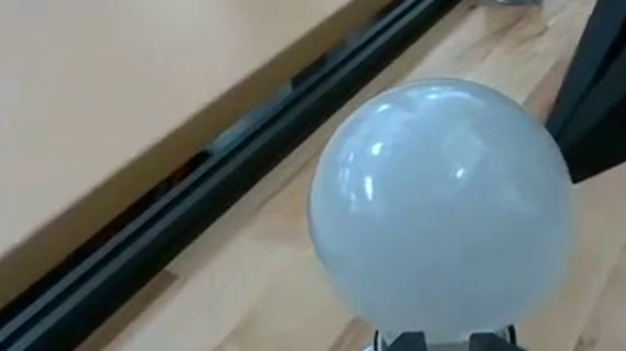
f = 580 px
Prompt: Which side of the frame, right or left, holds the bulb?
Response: right

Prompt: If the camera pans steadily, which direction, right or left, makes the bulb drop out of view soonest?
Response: left

